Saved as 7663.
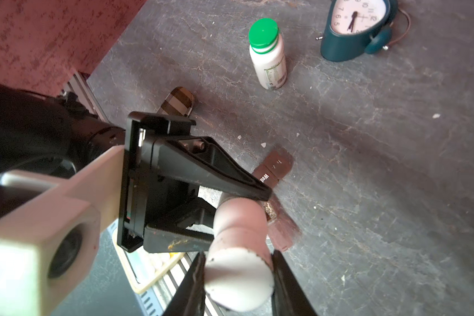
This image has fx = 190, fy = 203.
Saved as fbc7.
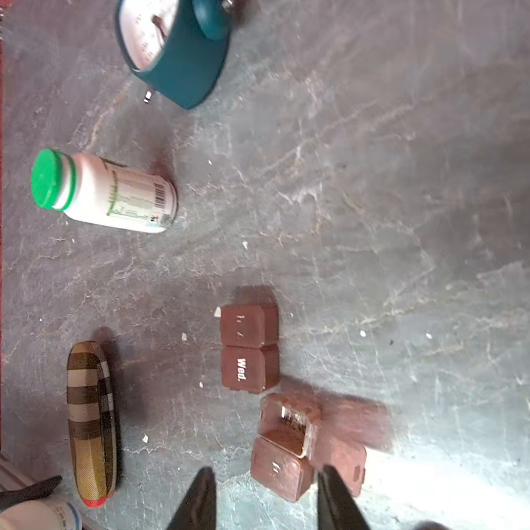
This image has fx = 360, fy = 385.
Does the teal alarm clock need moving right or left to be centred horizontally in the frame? right
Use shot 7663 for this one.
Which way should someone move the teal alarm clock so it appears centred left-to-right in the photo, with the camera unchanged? left
